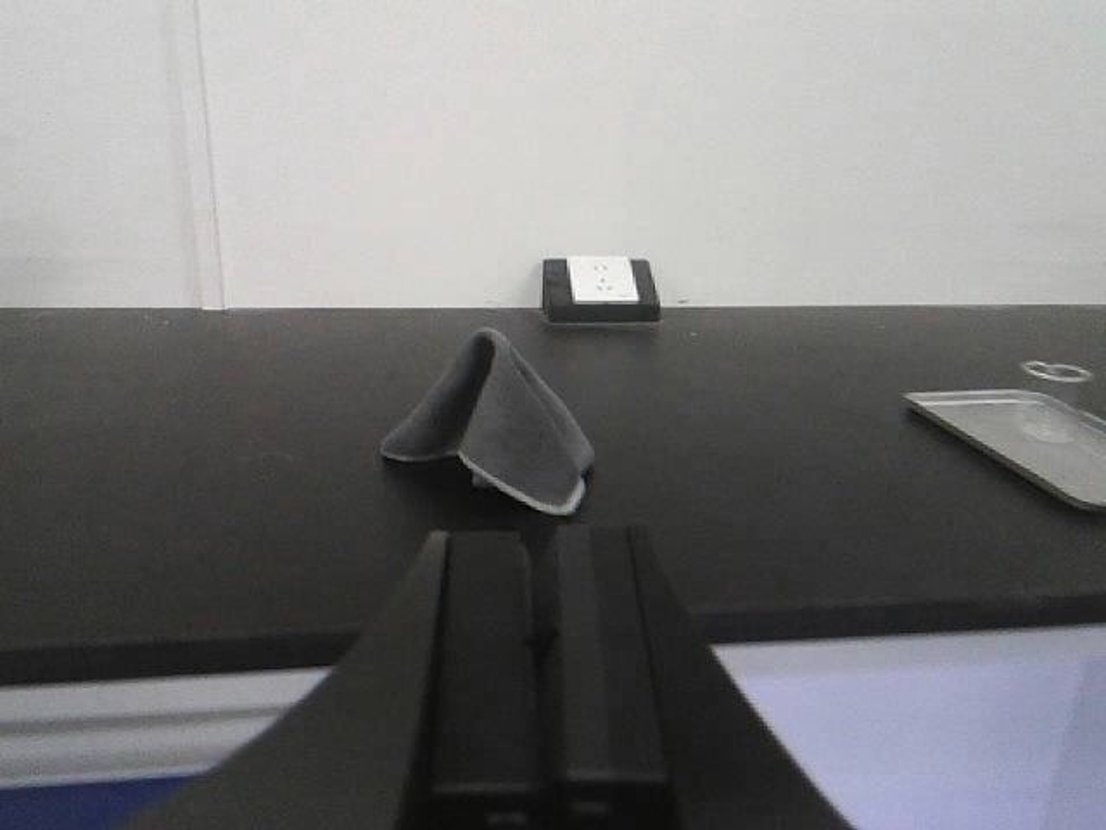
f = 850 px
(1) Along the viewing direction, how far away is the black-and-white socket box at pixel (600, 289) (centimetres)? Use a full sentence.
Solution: In camera coordinates, the black-and-white socket box at pixel (600, 289) has a depth of 109.9 cm.
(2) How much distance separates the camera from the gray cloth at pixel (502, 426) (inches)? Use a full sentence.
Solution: The gray cloth at pixel (502, 426) sits 23.2 in from the camera.
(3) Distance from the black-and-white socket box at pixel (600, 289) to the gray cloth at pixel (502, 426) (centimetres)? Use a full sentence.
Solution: The black-and-white socket box at pixel (600, 289) lies at a distance from the gray cloth at pixel (502, 426) of about 54.0 cm.
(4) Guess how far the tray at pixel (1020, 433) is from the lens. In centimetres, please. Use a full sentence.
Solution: The distance between the lens and the tray at pixel (1020, 433) is 73.6 cm.
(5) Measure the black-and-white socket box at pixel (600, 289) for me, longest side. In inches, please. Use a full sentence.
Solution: The true length of the black-and-white socket box at pixel (600, 289), not its pixel size, is 5.8 in.
